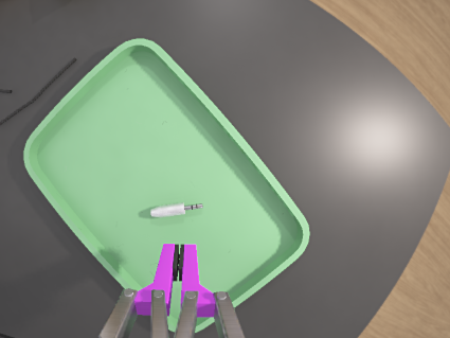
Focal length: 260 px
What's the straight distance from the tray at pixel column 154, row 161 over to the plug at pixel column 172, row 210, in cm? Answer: Approximately 3.9 cm.
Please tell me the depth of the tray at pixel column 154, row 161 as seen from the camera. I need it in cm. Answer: Approximately 19.2 cm.
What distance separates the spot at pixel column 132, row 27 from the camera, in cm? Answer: Approximately 18.9 cm.
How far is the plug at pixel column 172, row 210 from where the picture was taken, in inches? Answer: Approximately 7.3 in.
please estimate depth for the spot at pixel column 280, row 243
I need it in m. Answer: Approximately 0.205 m.
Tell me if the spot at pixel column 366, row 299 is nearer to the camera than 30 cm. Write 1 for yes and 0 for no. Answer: 1
